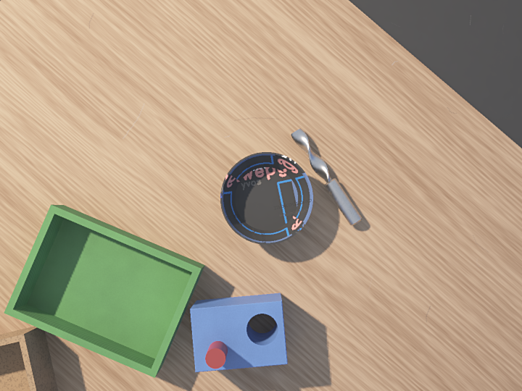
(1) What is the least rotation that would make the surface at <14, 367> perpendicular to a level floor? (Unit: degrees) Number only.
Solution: 90
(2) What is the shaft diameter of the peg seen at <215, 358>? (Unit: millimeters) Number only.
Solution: 15
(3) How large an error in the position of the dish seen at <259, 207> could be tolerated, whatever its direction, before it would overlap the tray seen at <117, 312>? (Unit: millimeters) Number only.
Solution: 40
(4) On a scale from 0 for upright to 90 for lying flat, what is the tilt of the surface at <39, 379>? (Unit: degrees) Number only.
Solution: 0
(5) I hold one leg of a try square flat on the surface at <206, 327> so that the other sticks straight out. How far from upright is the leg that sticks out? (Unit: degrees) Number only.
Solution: 0
